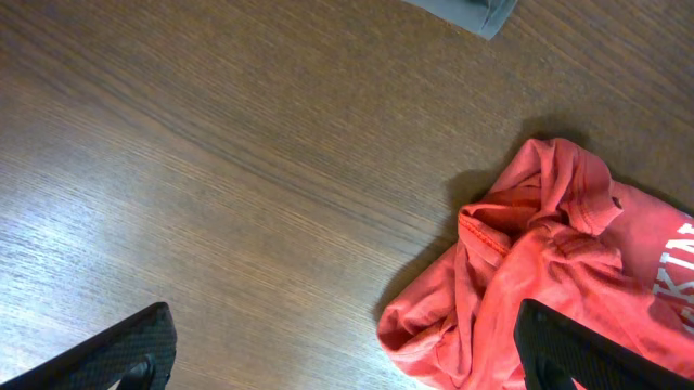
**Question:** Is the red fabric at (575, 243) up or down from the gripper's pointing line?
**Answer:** down

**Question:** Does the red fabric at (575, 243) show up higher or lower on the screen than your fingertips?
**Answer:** higher

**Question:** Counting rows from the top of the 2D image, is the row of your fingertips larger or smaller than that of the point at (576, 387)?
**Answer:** smaller

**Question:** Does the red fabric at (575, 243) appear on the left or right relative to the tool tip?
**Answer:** right

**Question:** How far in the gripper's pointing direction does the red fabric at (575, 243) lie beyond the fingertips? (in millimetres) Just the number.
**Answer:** 118

